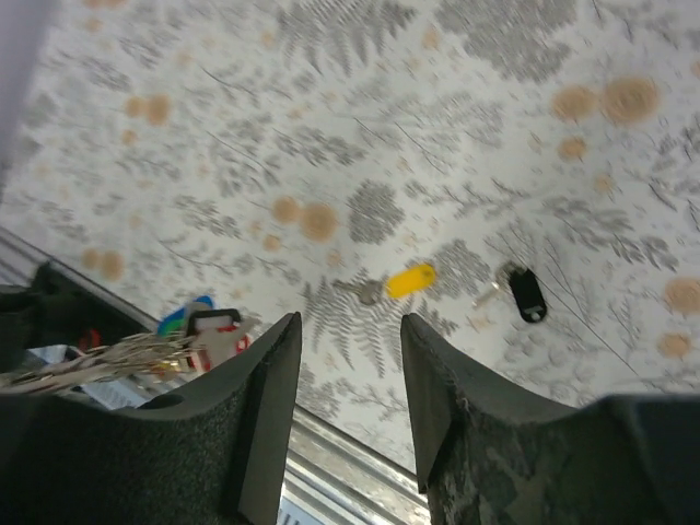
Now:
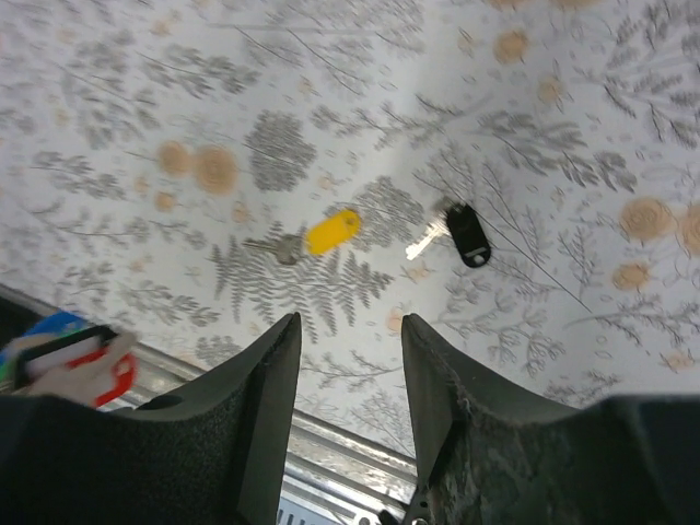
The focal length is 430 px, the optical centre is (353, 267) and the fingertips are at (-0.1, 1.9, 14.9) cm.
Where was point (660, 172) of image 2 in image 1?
[697, 257]
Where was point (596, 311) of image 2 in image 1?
[642, 373]
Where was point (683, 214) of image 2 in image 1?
out of view
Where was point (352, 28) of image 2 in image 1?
[445, 126]
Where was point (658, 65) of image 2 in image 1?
[695, 172]
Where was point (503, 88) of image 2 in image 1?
[564, 179]
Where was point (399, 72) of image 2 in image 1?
[480, 161]
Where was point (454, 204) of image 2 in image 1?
[517, 268]
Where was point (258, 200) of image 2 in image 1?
[351, 249]
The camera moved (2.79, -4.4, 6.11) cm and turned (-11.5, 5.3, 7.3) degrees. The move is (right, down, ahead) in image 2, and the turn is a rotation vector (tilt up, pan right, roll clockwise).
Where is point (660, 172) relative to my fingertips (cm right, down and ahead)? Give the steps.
Same point in image 1: (697, 257)
Lens distortion: small
Corrected for the turn = (697, 257) rotated by (11.5, -5.3, -7.3) degrees = (637, 132)
Disparity in y = 132 - 172 = -40 px
Pixels from centre = 132 - 267 = -135 px
Depth = (focal length · move down - pixels from centre · move ahead) / disparity = (430 · (-4.4) - (-135) · 6.11) / (-40) = (-1892 - (-824.85)) / (-40) = -1067.15 / (-40) = 26.7 cm
Right of the camera ≈ 19.3 cm
Down from the camera ≈ -6.0 cm
From the fingertips = (right, down, depth) - fingertips = (19.3, -6.0, 26.7) - (-0.1, 1.9, 14.9) = (19.4, -7.9, 11.8) cm
Between the fingers? no
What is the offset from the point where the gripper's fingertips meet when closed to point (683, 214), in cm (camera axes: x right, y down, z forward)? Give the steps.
Same point in image 1: out of view, so can't triangulate
Depth ≈ 27.3 cm
Right of the camera ≈ 21.2 cm
Down from the camera ≈ -3.4 cm
From the fingertips = (right, down, depth) - fingertips = (21.2, -3.4, 27.3) - (-0.1, 1.9, 14.9) = (21.3, -5.3, 12.4) cm
Between the fingers? no
